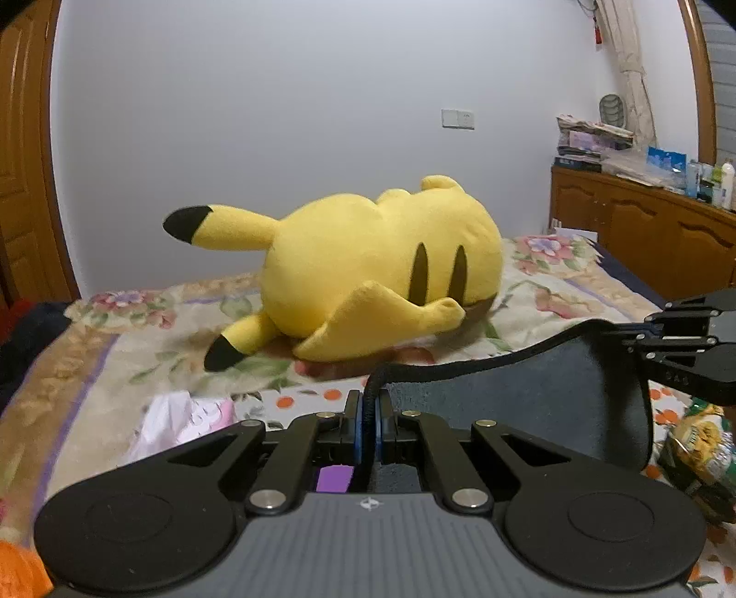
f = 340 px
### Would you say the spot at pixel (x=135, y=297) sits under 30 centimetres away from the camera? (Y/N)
N

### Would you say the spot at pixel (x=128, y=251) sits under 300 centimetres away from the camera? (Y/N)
Y

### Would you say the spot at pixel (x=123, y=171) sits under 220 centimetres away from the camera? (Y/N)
Y

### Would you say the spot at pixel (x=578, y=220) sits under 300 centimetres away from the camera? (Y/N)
Y

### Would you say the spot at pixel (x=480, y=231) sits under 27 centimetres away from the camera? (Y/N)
N

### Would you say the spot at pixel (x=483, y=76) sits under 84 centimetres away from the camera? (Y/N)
N

